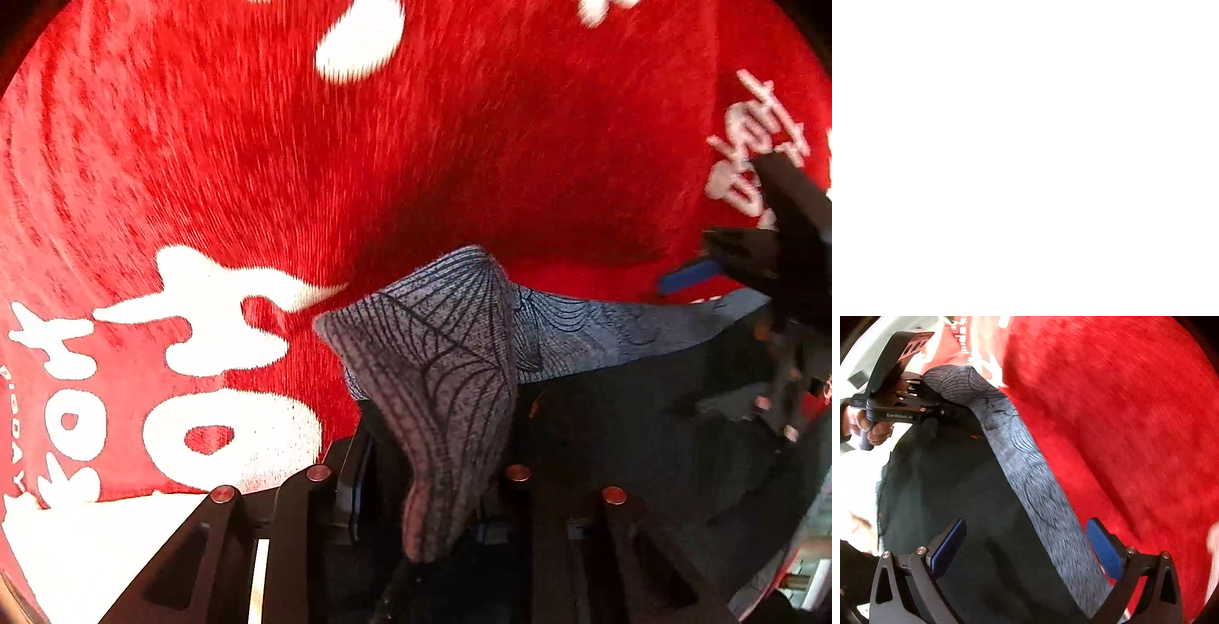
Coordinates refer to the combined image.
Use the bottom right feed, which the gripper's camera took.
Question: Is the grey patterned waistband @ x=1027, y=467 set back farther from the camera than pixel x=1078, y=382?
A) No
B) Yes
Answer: B

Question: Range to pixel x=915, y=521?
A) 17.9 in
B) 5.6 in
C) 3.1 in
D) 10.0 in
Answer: B

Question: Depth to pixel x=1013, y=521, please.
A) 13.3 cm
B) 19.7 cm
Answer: A

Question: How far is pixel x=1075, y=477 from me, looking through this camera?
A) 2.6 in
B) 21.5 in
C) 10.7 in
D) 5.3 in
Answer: D

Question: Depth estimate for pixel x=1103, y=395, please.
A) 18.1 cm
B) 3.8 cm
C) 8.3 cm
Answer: C

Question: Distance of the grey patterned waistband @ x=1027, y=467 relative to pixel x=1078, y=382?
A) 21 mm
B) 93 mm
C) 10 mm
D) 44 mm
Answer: B

